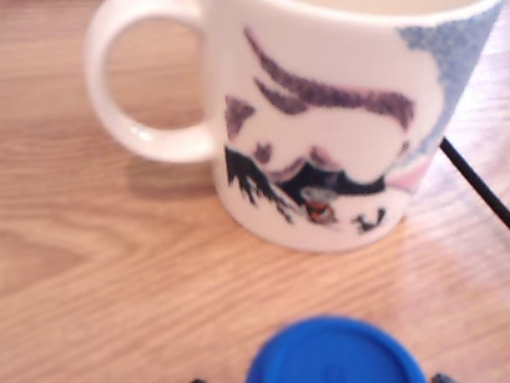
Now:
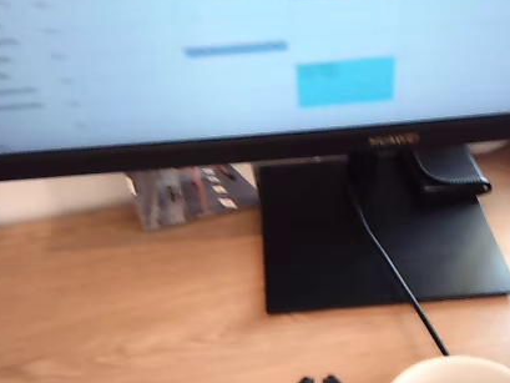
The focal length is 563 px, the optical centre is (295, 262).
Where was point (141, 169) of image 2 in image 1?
out of view
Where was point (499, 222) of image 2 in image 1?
out of view
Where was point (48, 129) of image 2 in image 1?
out of view
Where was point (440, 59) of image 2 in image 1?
out of view
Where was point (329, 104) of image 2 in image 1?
out of view
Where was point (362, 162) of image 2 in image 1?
out of view
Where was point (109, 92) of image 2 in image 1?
out of view
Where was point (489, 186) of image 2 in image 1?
out of view
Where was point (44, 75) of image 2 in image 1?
out of view
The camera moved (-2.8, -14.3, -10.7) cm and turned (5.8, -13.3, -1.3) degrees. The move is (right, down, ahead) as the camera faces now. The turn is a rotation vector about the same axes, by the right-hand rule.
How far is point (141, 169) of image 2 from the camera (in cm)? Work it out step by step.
In image 1: out of view, so can't triangulate
Depth by eye ≈ 36.6 cm
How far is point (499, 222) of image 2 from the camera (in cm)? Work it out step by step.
In image 1: out of view, so can't triangulate
Depth by eye ≈ 47.1 cm
